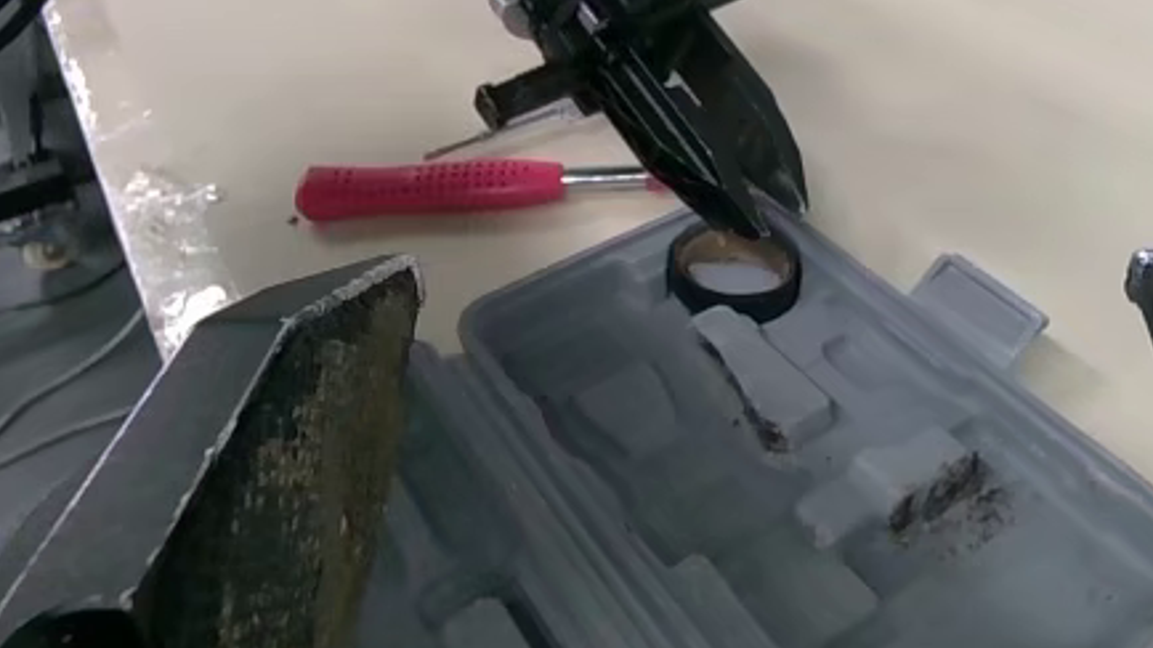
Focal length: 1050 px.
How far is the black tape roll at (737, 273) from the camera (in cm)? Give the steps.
Actual size ≈ 4.3 cm
Opposite edges: (667, 268), (802, 278)
Size in the image = sqrt((802 - 667)^2 + (278 - 268)^2) = 135 px
Distance from the camera = focal length * actual size / size in the image = 1050 * 4.3 / 135 = 33.4 cm
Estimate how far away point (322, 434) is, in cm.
7.6
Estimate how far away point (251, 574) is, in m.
0.06
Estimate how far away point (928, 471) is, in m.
0.28
